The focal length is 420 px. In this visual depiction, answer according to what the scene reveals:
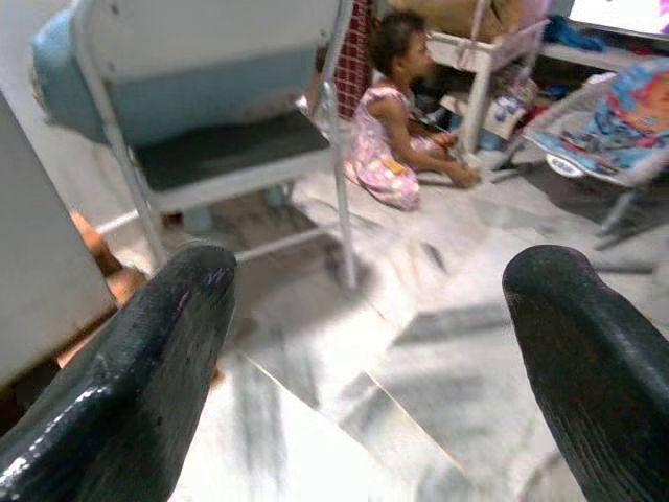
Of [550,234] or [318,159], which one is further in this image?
[550,234]

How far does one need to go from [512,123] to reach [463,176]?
28.7 cm

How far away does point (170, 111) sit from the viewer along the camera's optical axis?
763 millimetres

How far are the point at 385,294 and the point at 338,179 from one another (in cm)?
32.0

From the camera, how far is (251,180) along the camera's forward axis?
801mm

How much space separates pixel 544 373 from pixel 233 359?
2.972 ft

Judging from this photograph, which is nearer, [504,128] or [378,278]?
[378,278]

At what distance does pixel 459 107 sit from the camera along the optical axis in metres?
1.471

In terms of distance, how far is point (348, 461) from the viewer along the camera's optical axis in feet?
2.530

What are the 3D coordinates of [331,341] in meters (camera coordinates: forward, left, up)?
(0.954, 0.006, -0.215)

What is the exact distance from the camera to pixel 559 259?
0.283 feet

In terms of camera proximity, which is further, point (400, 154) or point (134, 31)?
point (400, 154)

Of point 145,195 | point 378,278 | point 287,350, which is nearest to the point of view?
point 145,195

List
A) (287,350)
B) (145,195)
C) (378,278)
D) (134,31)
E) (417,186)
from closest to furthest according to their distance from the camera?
1. (134,31)
2. (145,195)
3. (287,350)
4. (378,278)
5. (417,186)

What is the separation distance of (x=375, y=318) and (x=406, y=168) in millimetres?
540

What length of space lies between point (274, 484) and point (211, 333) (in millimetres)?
776

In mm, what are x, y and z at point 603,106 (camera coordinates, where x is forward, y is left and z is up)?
(1324, -852, 444)

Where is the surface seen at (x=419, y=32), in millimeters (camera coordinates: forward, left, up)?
(1198, -243, 610)

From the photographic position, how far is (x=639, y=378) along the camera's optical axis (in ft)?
0.197

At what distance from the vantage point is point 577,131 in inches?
50.26

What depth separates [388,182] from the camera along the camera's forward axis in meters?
1.301

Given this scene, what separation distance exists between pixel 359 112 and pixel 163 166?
746mm

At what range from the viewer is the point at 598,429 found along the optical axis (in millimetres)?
69
